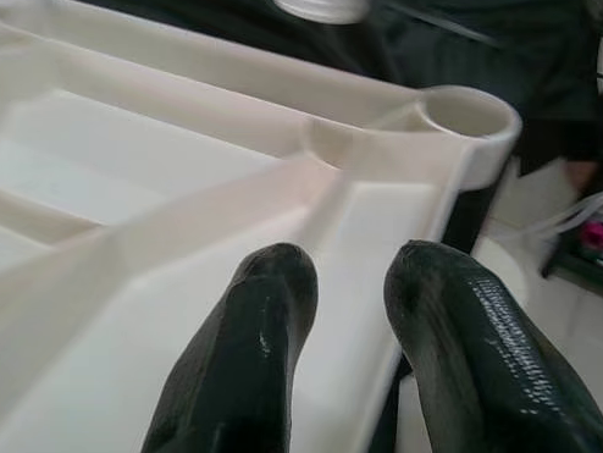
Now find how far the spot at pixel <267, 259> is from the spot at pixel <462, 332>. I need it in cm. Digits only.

3.7

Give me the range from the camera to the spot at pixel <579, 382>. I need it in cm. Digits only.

6.1

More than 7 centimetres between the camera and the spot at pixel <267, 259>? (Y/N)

Y.

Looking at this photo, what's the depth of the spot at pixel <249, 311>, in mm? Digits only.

69

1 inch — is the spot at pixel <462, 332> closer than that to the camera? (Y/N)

N.

